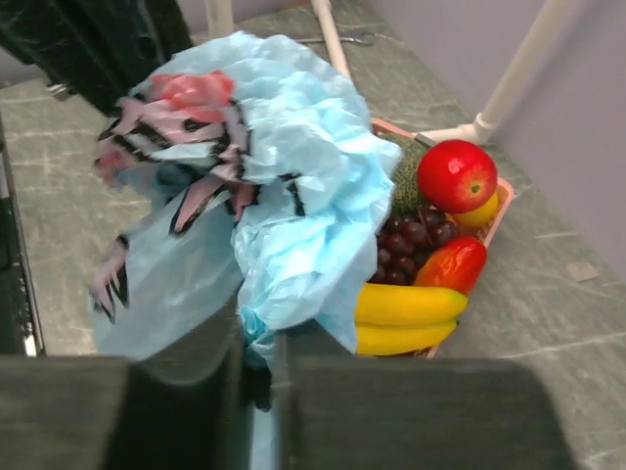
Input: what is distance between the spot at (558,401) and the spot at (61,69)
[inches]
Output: Somewhere around 22.6 inches.
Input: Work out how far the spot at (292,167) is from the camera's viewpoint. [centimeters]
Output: That's 12.1 centimeters.
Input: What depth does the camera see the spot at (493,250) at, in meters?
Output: 0.597 meters from the camera.
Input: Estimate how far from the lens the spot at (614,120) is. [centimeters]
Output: 52.1 centimeters, roughly.
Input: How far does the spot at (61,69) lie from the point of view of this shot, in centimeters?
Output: I'd say 15.8 centimeters.
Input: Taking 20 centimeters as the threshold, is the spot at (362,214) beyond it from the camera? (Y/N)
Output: N.
